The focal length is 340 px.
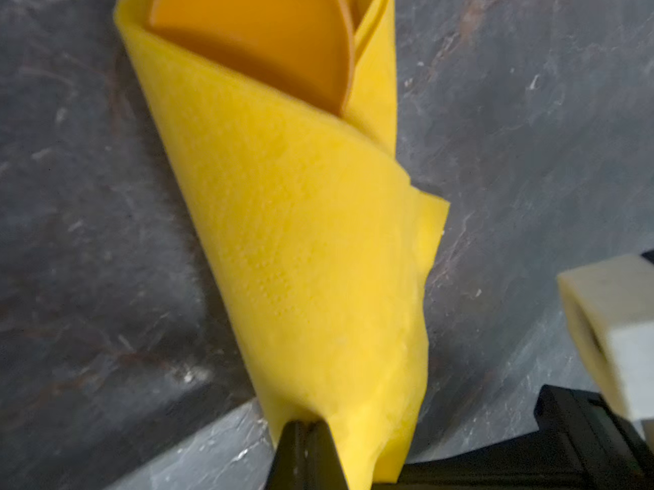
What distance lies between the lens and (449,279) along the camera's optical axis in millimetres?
157

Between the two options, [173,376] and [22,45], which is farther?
[173,376]

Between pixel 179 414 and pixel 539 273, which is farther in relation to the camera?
pixel 539 273

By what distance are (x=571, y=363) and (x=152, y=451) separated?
309mm

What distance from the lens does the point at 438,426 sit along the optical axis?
0.178m

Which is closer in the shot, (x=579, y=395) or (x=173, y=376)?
(x=173, y=376)

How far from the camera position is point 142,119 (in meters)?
0.073

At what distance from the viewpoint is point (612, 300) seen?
91mm

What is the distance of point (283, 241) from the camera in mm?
74

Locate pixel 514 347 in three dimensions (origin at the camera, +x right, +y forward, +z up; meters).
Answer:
(0.113, 0.212, -0.059)

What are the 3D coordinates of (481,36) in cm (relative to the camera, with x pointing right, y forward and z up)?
(5.9, 13.5, 7.5)

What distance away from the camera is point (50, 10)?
0.198ft

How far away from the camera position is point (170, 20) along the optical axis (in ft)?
0.208

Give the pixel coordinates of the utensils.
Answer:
(259, 24)

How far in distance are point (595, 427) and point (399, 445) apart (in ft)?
0.258

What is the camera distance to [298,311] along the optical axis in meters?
0.082

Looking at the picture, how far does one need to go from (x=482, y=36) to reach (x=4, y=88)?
14.9cm

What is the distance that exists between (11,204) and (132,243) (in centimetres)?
2.3
